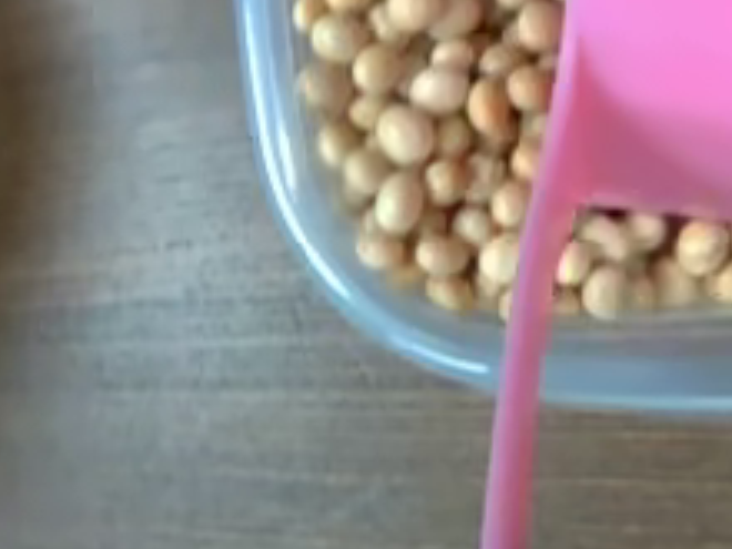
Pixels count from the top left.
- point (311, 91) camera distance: 147 millimetres.
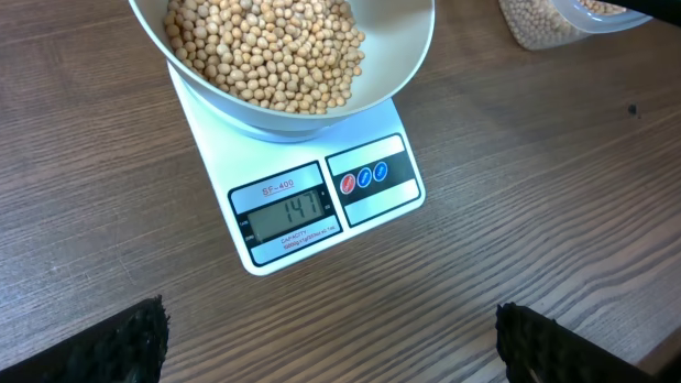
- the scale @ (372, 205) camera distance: 273 millimetres.
